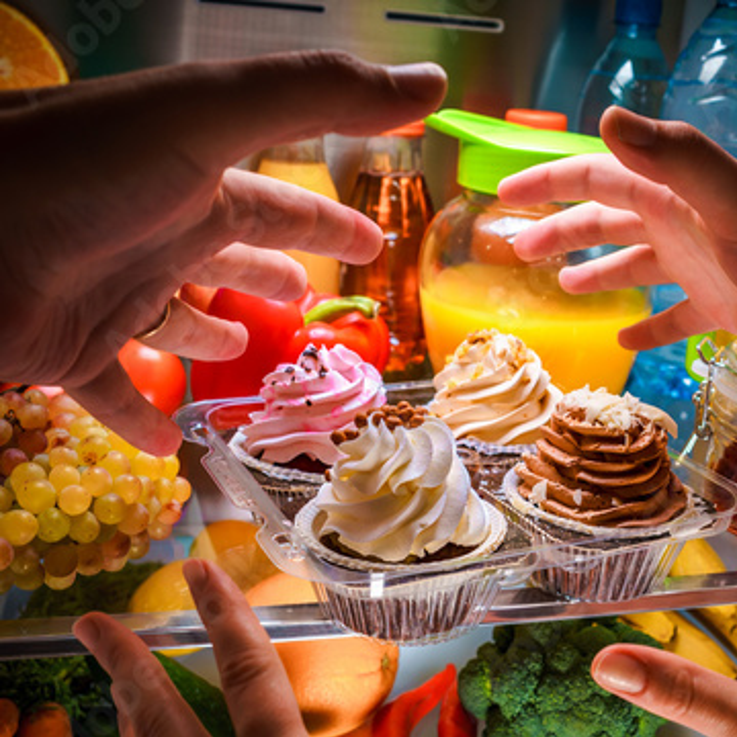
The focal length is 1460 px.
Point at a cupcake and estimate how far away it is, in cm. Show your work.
Location: (402, 529)
Edge pixels: (379, 410), (424, 641)
Span in pixels = √((424 − 379)² + (641 − 410)²) = 235 px
Real span ≈ 8.6 cm
Distance from the camera = focal length × real span ÷ span in pixels = 1460 × 8.6 ÷ 235 = 53.4 cm
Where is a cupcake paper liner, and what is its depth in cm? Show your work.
Location: (410, 594)
Edge pixels: (316, 584), (494, 592)
Span in pixels = √((494 − 316)² + (592 − 584)²) = 178 px
Real span ≈ 6.5 cm
Distance from the camera = focal length × real span ÷ span in pixels = 1460 × 6.5 ÷ 178 = 53.3 cm
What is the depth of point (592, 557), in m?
0.544
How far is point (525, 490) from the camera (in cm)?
57.9
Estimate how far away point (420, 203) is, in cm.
74.3
